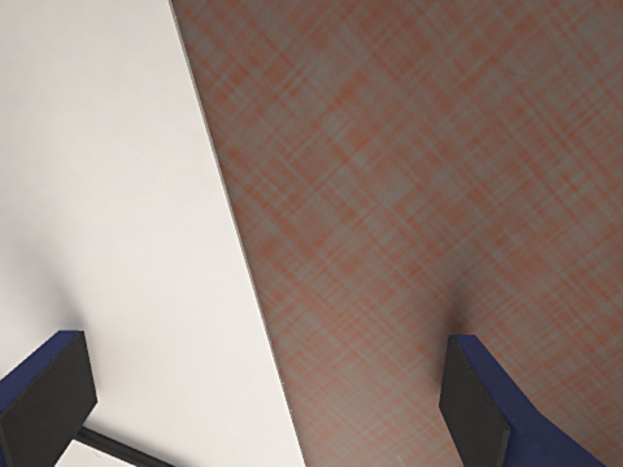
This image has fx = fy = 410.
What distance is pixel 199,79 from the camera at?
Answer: 9.1 centimetres.
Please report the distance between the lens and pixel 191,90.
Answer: 8.9 centimetres.
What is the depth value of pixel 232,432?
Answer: 11.7 centimetres.
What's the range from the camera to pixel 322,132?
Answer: 9.4 centimetres.
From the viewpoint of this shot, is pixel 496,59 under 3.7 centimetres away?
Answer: No.
